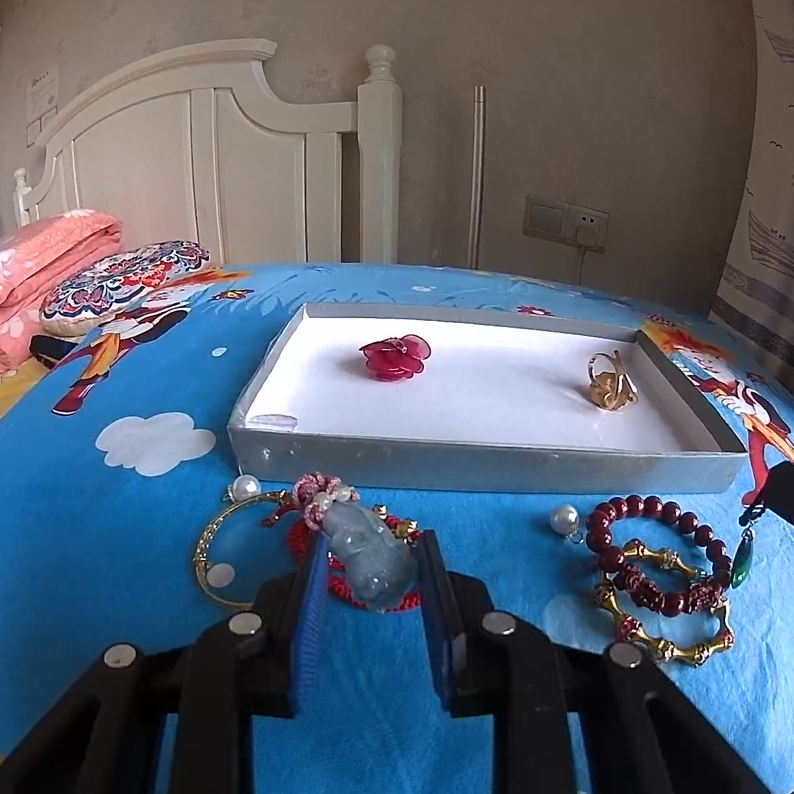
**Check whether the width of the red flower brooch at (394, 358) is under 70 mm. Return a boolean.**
true

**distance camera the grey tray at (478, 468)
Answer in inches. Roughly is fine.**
Its depth is about 8 in.

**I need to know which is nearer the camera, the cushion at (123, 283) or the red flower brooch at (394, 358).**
The closer one is the red flower brooch.

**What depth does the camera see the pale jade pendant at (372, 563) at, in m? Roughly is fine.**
About 0.11 m.

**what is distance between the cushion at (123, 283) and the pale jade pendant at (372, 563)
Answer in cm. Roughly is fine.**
I'd say 73 cm.

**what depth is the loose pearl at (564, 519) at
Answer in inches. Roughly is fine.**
Around 7 in.

